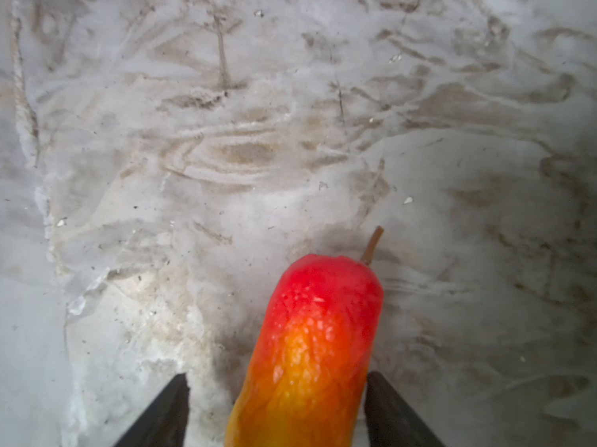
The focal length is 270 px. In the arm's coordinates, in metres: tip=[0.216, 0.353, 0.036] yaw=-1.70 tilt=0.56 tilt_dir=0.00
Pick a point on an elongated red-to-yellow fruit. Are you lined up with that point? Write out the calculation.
Elongated red-to-yellow fruit: pixel (290, 429)
Spot straight below the gripper: (275, 386)
Gap right in the image: about 0.005 m
Gap up in the image: about -0.003 m
Image right, in the arm's axes = (cos(yaw), sin(yaw)) = (cos(-1.70), sin(-1.70)) = (-0.129, -0.992)
Image up, in the arm's axes = (-sin(yaw), cos(yaw)) = (0.992, -0.129)
Move = gap right * image right + gap up * image up = 0.005 * (-0.129, -0.992) + (-0.003) * (0.992, -0.129) = (-0.004, -0.005) m
Target = tip + move = (0.216, 0.353) + (-0.004, -0.005) = (0.212, 0.348) m
Length of the move = sqrt((-0.004)^2 + (-0.005)^2) = 0.006 m
Lined up (within 0.02 m)? 0.006 < 0.02, so yes
